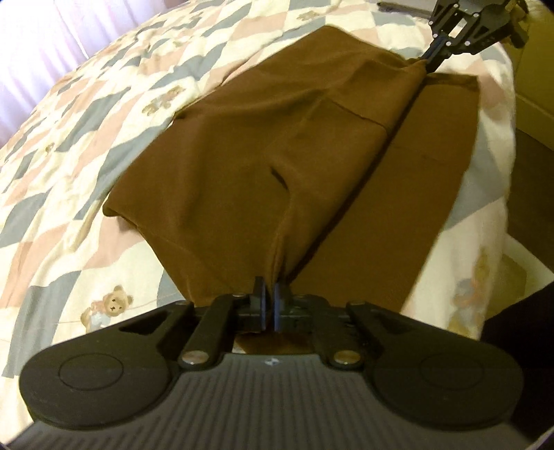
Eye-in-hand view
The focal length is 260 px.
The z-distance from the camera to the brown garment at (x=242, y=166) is 19.2 cm.
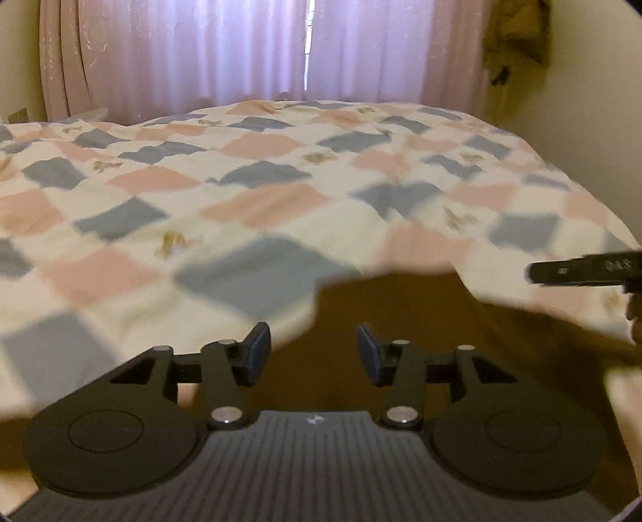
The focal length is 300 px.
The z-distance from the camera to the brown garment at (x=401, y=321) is 28.3 cm.
